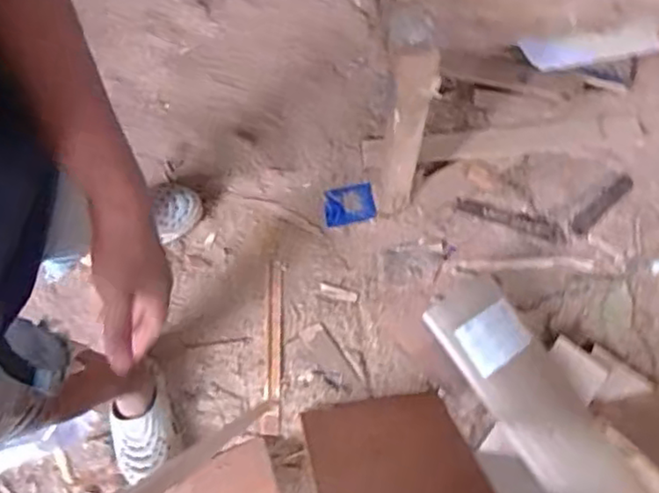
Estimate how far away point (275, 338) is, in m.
1.385
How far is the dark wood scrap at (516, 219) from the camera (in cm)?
144.2
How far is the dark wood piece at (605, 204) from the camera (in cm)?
145.4
